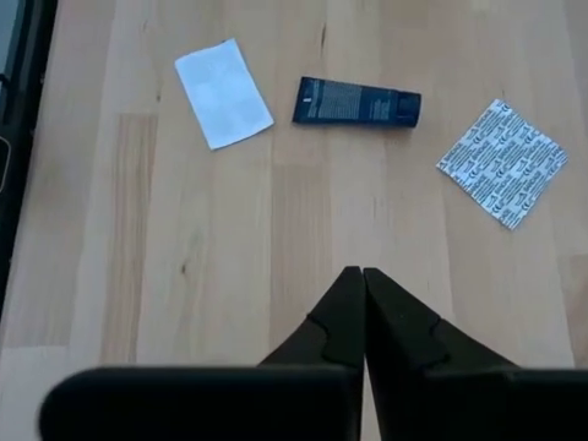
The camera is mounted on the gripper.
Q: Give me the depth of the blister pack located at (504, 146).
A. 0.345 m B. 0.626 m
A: A
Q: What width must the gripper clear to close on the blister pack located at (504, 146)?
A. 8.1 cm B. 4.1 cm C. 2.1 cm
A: A
